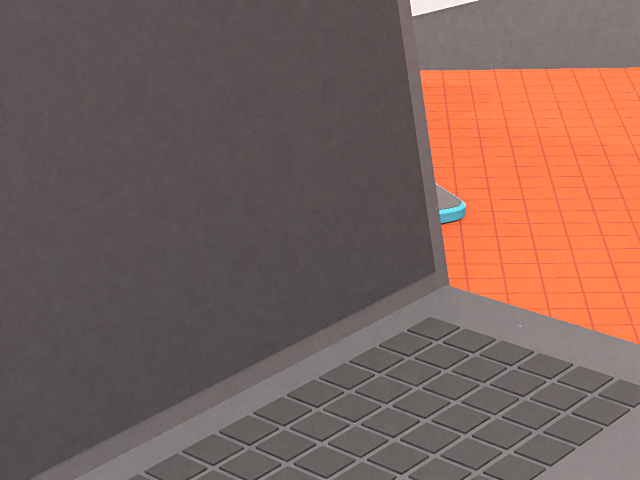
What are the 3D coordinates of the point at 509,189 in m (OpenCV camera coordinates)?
(0.104, -0.028, 0.870)

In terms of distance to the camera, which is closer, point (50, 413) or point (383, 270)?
point (50, 413)

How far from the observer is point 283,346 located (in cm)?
64.5

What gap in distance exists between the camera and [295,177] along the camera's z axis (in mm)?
643

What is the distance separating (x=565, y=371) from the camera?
63.9 centimetres

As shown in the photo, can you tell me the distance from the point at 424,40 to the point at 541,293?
11.107ft

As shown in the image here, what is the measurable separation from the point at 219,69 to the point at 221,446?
5.64 inches

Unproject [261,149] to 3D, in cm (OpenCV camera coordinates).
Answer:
(-2.3, -3.6, 62.8)

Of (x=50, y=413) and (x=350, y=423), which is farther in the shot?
(x=350, y=423)

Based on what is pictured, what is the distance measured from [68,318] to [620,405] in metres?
0.214

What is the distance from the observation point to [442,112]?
100.2cm

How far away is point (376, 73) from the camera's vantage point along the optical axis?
0.675 m

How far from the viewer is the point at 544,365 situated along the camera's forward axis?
64.2cm

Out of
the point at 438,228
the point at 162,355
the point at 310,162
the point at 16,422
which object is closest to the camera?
the point at 16,422

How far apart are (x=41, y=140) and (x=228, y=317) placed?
0.114 m

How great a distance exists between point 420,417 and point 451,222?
0.235 m

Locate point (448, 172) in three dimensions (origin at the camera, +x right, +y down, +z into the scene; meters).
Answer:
(0.073, -0.038, 0.898)

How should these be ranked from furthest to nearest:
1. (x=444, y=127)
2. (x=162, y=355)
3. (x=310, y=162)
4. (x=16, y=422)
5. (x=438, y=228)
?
1. (x=444, y=127)
2. (x=438, y=228)
3. (x=310, y=162)
4. (x=162, y=355)
5. (x=16, y=422)

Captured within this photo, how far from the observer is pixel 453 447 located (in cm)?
58.2

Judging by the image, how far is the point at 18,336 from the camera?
0.547 m

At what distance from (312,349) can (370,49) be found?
129 millimetres

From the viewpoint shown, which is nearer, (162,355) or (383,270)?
(162,355)

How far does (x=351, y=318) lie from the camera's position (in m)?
0.675
